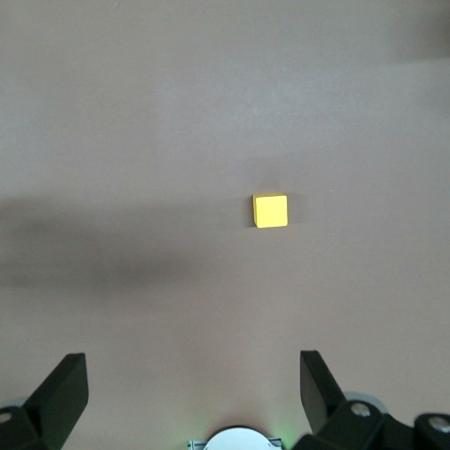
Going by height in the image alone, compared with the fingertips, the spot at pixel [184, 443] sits lower.
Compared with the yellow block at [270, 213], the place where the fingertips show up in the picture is lower.
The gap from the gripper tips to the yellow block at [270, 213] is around 43.6 cm.
